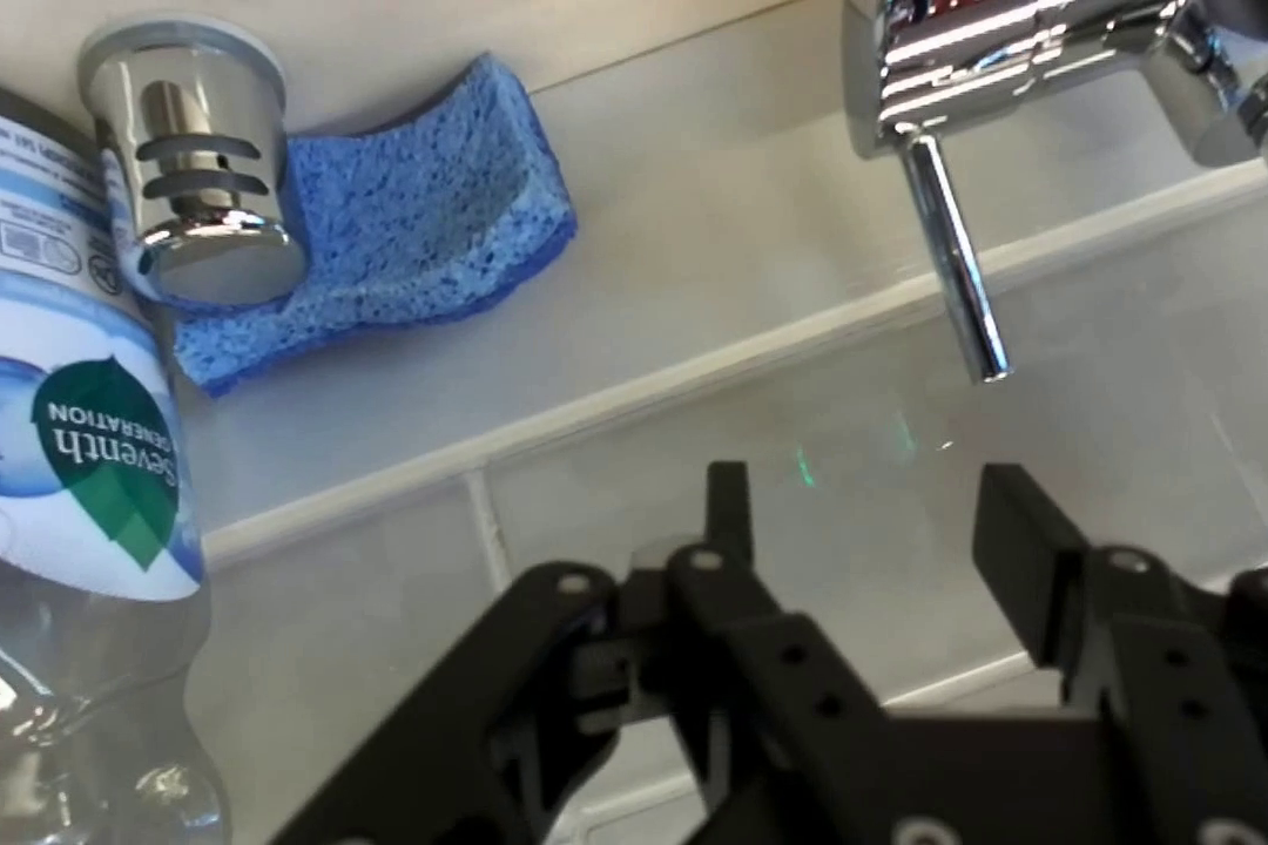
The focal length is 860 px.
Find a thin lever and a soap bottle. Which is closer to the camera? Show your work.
Thin lever: at (958, 268), depth ≈ 20.2 cm
Soap bottle: at (81, 766), depth ≈ 17.0 cm
Comparison: 17.0 < 20.2
Closer: soap bottle
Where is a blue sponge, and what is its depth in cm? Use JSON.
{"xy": [436, 197], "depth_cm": 23.1}
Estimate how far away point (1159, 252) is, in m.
0.248
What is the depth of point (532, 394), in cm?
24.4
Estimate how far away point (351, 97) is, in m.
0.242
